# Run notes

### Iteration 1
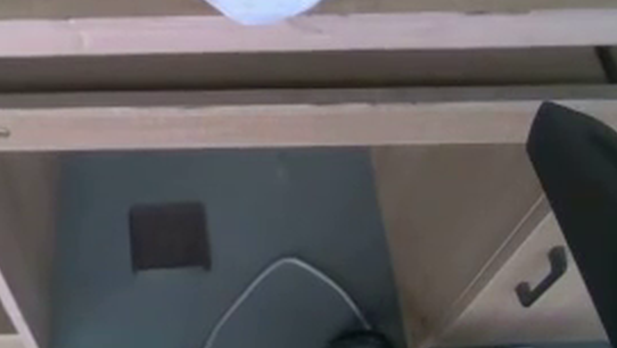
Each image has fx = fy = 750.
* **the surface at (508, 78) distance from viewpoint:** 56.5 centimetres
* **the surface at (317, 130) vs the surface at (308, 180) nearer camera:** the surface at (317, 130)
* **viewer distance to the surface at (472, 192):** 84.0 centimetres
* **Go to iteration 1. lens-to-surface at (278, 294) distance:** 109.2 centimetres
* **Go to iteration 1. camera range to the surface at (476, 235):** 83.0 centimetres

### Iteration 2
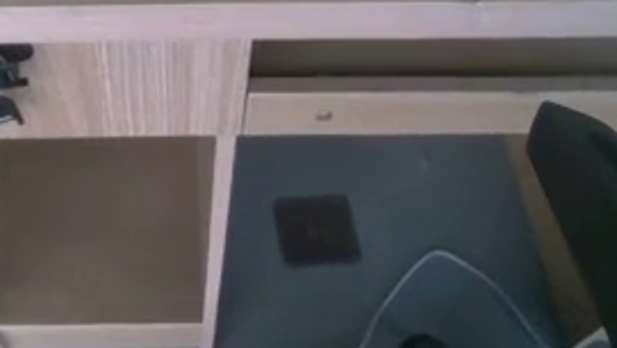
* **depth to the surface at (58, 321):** 90.8 centimetres

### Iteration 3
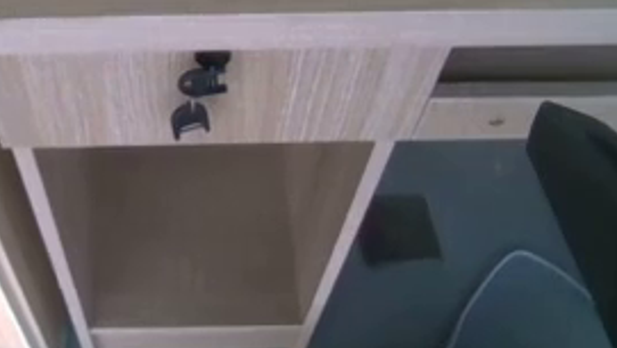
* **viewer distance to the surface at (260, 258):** 99.4 centimetres
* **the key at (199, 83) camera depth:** 44.2 centimetres
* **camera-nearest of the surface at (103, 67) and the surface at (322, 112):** the surface at (103, 67)
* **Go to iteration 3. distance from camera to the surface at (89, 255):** 91.1 centimetres

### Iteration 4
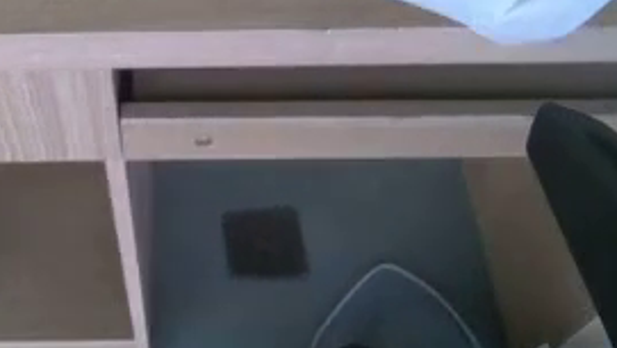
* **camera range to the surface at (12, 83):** 43.5 centimetres

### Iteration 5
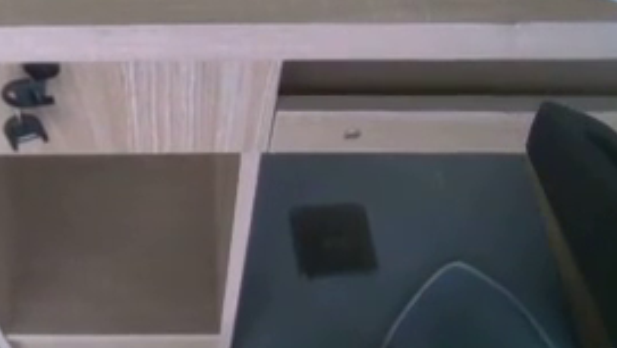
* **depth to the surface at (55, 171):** 101.9 centimetres

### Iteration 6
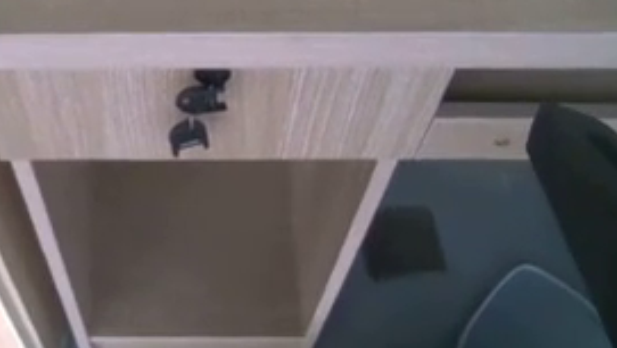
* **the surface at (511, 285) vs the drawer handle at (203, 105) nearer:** the drawer handle at (203, 105)
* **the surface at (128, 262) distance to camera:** 95.5 centimetres
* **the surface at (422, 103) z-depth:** 50.1 centimetres
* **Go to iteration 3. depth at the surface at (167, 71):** 45.4 centimetres
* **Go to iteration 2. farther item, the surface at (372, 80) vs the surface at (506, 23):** the surface at (372, 80)
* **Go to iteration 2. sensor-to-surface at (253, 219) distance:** 114.7 centimetres
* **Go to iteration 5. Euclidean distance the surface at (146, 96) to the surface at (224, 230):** 36.6 centimetres
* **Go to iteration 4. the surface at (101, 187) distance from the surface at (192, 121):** 55.6 centimetres
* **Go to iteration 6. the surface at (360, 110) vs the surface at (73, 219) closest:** the surface at (360, 110)
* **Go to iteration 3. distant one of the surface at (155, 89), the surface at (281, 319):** the surface at (281, 319)
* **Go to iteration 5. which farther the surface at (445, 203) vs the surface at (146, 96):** the surface at (445, 203)
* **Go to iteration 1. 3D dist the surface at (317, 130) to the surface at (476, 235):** 34.2 centimetres
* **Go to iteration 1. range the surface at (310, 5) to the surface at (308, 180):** 80.7 centimetres
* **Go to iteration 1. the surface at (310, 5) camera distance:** 39.6 centimetres
